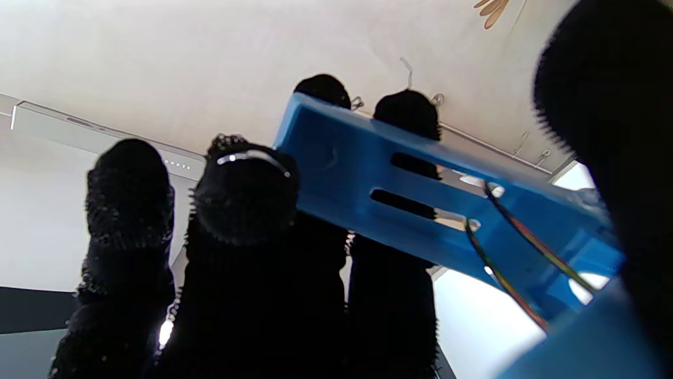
[request] Please report the distance between the lens and the surface at (222, 115). Tell me briefly.
[reply] About 63.4 cm from the camera.
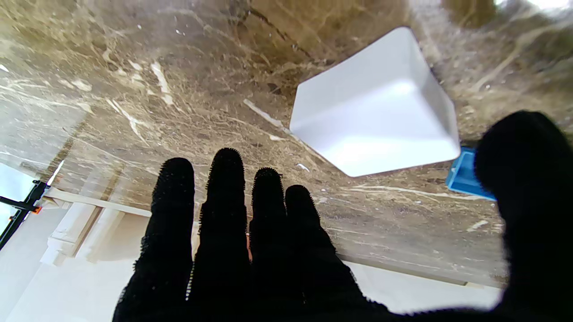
[request] Please report the distance between the lens and the blue clip at (465, 177). Tell me briefly.
[reply] About 15.7 cm from the camera.
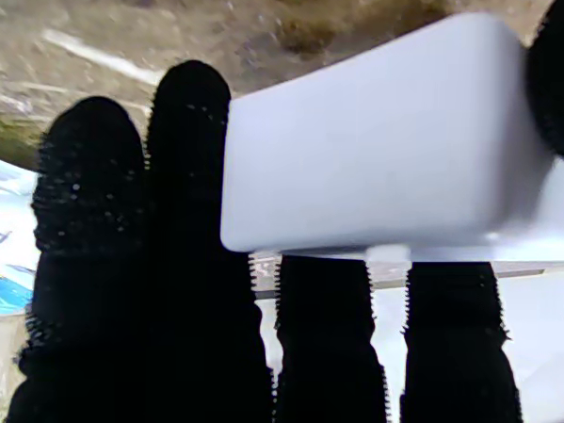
[request] Please report the distance between the lens and the lid at (394, 140). Tell me briefly.
[reply] About 7.8 cm from the camera.
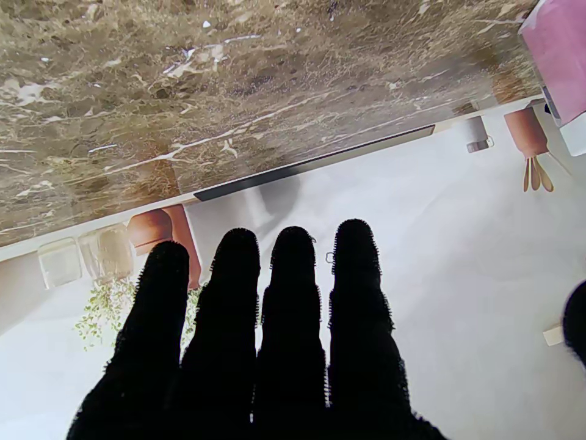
[request] Please report the distance between the lens and the surface at (118, 239). Tell me briefly.
[reply] About 59.3 cm from the camera.
